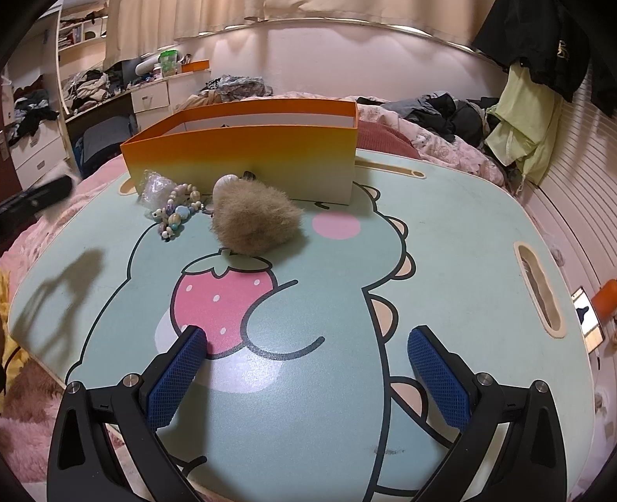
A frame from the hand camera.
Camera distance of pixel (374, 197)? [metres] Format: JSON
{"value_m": 0.201}
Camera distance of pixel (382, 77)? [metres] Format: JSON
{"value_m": 1.073}
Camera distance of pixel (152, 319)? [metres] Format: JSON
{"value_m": 0.113}
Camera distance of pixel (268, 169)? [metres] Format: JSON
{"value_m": 0.181}
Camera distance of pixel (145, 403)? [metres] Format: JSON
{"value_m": 0.049}
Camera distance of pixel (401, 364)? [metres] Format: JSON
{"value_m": 0.094}
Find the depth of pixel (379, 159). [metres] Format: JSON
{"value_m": 0.269}
